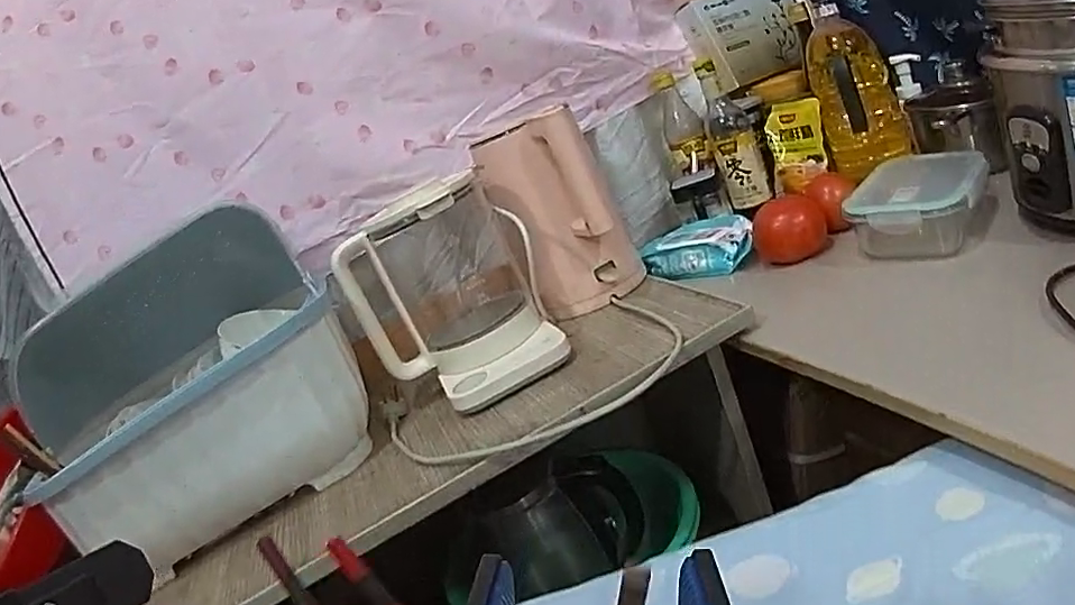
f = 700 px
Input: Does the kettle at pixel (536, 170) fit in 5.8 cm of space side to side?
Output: no
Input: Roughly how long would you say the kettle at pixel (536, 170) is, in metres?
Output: 0.234 m
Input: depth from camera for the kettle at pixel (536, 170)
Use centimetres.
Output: 74.9 cm
